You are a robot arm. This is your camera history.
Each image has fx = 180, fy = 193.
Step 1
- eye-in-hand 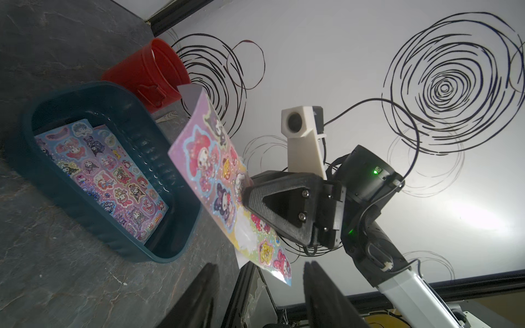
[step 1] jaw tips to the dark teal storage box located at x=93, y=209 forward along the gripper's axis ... 9.6 centimeters
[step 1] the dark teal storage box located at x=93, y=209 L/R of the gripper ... left
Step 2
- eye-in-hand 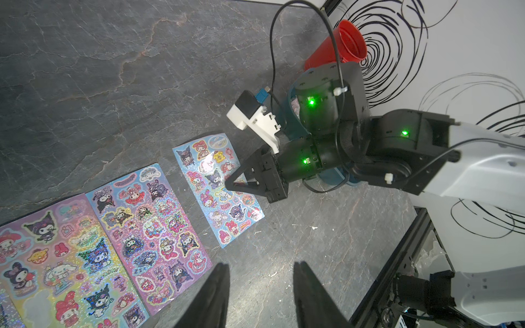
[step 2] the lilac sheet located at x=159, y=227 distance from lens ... 25.9 centimeters
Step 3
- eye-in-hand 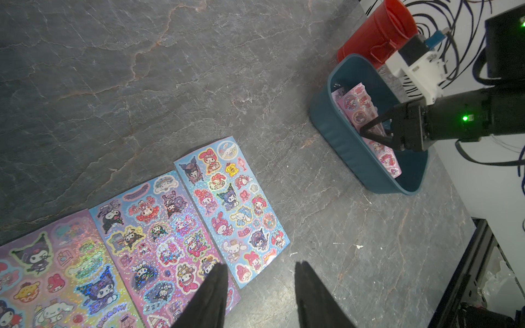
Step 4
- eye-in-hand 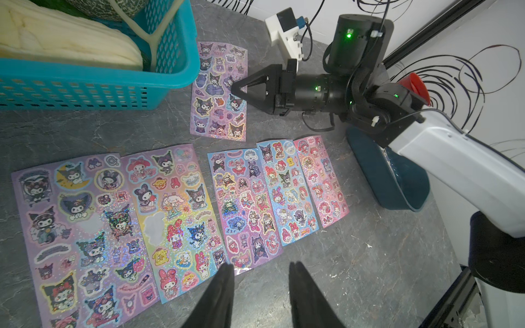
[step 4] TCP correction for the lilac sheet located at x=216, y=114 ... left: 7.3 centimeters and up: 2.3 centimeters
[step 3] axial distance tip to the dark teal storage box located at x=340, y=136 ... 23.5 centimeters
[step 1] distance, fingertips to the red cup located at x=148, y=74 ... 32.9 centimeters
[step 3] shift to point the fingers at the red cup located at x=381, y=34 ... right: 22.7 centimeters and up: 14.0 centimeters
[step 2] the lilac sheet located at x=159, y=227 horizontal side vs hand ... left
